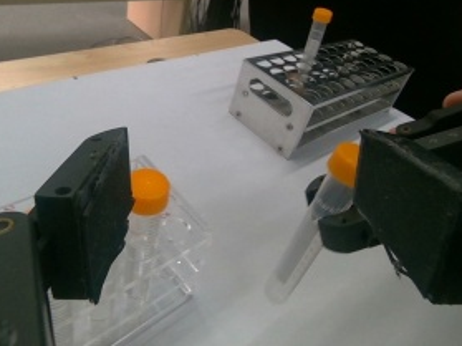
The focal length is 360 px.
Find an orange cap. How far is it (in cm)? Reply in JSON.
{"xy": [149, 181], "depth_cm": 16.6}
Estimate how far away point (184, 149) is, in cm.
38.0
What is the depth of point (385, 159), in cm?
8.9
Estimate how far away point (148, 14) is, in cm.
216.9
